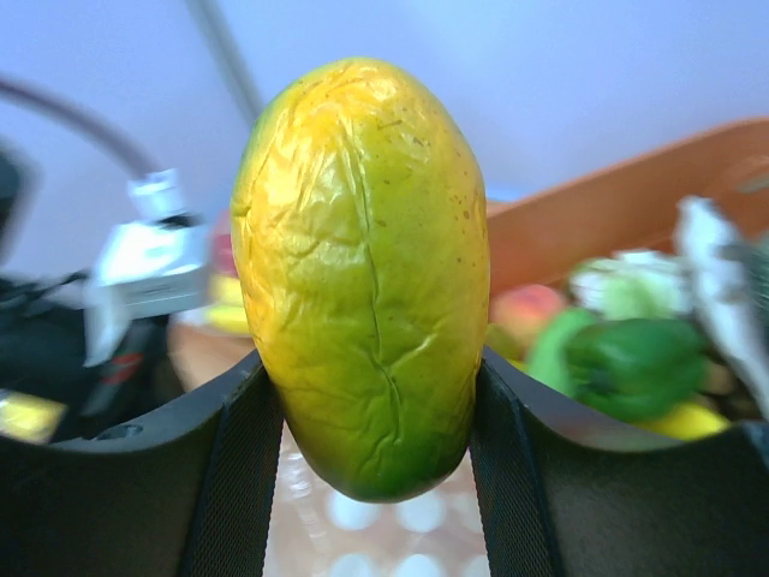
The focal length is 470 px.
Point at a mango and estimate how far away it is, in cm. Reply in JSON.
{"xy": [358, 203], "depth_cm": 8.8}
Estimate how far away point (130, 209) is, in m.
0.764
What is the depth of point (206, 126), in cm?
83.1
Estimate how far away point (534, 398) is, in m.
0.094
